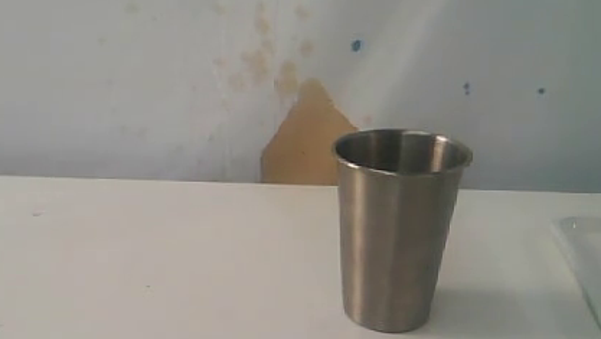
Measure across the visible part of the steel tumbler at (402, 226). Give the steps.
Physical span: about 14.0 cm
Edges: (402, 129), (402, 332)
Span in pixels = 332 - 129 = 203 px
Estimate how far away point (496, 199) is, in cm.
68.3
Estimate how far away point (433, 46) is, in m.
0.686
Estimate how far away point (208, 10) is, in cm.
68.7
